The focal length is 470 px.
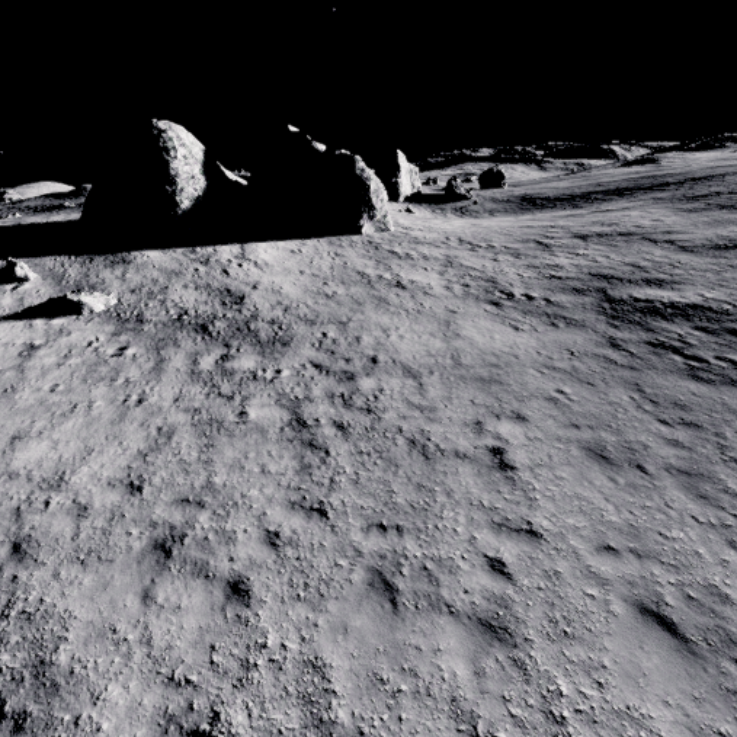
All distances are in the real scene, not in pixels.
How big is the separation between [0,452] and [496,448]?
38.4ft

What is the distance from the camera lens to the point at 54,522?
31.0 feet

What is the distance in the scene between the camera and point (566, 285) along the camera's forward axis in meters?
22.1

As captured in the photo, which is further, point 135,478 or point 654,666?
point 135,478

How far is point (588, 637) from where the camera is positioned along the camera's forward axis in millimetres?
6481

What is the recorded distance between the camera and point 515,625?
676 cm

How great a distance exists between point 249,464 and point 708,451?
1044cm

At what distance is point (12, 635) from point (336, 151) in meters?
32.8

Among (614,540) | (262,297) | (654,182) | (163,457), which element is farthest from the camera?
(654,182)

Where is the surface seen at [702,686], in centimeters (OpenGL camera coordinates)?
(432, -411, -570)

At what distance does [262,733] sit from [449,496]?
511 centimetres

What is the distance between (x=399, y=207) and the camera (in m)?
69.3

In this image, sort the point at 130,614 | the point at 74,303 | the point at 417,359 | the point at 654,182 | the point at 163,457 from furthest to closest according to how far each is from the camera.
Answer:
the point at 654,182 → the point at 74,303 → the point at 417,359 → the point at 163,457 → the point at 130,614

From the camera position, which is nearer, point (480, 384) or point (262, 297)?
point (480, 384)

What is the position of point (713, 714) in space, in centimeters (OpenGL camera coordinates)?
(423, -425, -541)

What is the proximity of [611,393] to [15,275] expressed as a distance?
24567mm

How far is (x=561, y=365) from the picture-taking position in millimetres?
14575

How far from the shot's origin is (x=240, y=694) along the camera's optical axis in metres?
6.25

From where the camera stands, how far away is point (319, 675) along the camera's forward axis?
6.40m

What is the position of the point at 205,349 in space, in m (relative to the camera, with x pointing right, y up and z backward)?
(-5.82, 0.68, -17.18)

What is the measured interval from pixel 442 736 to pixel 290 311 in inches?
676

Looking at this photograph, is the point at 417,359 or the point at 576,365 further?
the point at 417,359

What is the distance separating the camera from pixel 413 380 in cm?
1451
